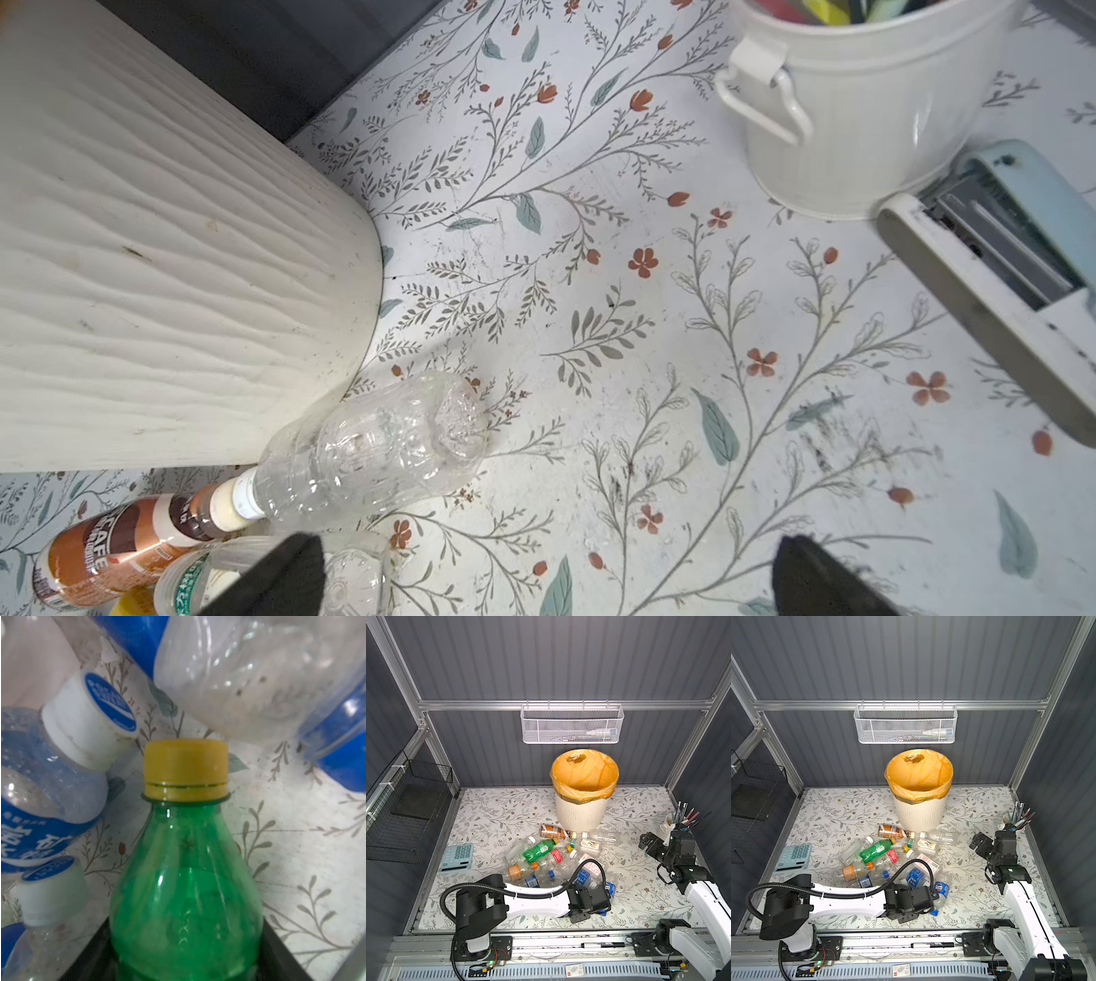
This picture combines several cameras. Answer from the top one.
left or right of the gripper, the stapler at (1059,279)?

Right.

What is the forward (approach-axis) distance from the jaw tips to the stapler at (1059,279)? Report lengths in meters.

0.084 meters.

